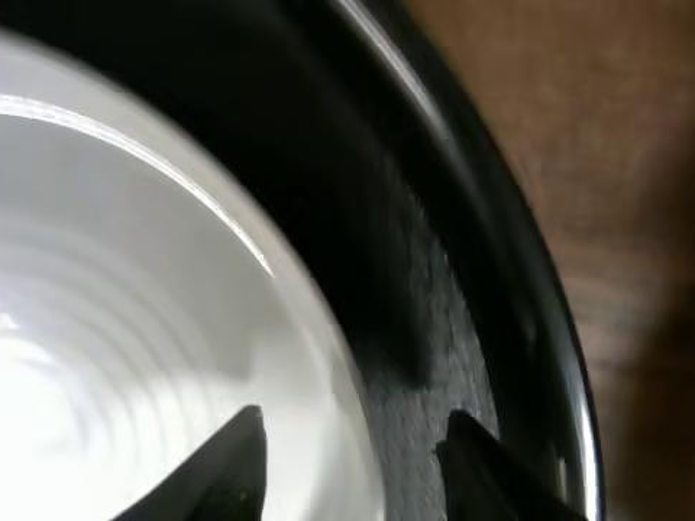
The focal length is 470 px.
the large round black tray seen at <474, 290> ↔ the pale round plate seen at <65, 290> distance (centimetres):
9.5
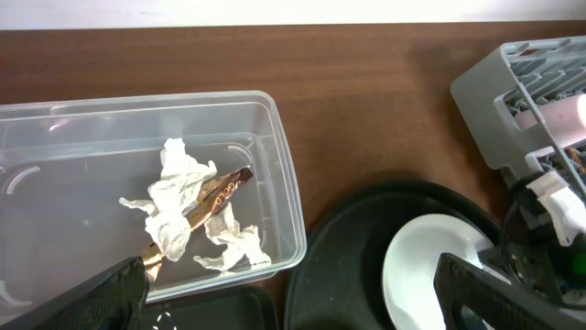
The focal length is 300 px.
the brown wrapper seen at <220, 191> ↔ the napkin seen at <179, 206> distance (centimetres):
4.9
